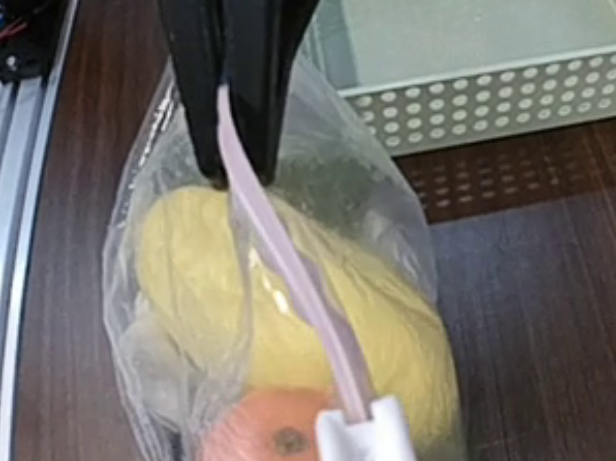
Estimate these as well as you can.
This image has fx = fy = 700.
1. For my depth test, please say which of the point at (377,441) and the point at (234,102) is the farther object. Tell me briefly.
The point at (234,102), I'd say.
2. What's the 3D distance the point at (581,114) to the point at (257,168)? [centimeters] Answer in a sentence.
I get 38.9 cm.
3. depth from camera for the point at (131,443)
[centimeters] Answer in a sentence.
The depth is 40.2 cm.
4. distance from the point at (377,441) to the point at (261,112)? [centimeters] Answer in a sentence.
They're about 5.9 cm apart.
5. What distance separates the point at (257,168) from the camera? [centimeters] Answer in a sentence.
It's roughly 12.3 cm from the lens.
6. Please compute the straight-line distance between the point at (234,102) and the point at (131,443). [centimeters] Answer in a sentence.
It's about 33.4 cm.
7. The point at (447,284) further away than the point at (261,112)? Return a boolean.
True
8. The point at (581,114) — depth? [centimeters] Answer in a sentence.
It's about 45.1 cm away.
